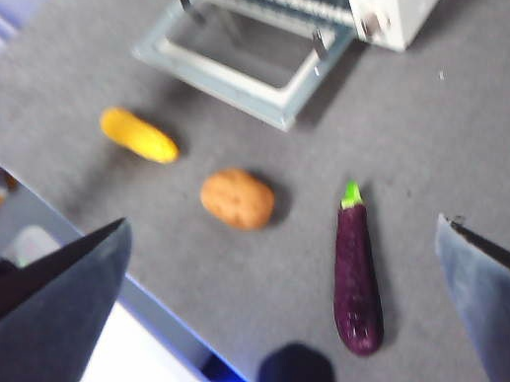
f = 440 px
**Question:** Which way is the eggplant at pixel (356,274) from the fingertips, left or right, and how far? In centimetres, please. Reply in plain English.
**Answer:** It comes to 6.6 cm to the right.

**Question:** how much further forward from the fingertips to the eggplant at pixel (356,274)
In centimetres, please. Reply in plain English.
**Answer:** 24.8 cm.

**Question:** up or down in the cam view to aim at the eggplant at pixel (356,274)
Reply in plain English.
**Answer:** Down, in the camera frame.

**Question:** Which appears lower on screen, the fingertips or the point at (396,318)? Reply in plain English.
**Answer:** The point at (396,318) is lower in the camera image.

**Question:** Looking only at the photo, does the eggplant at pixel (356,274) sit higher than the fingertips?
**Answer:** No.

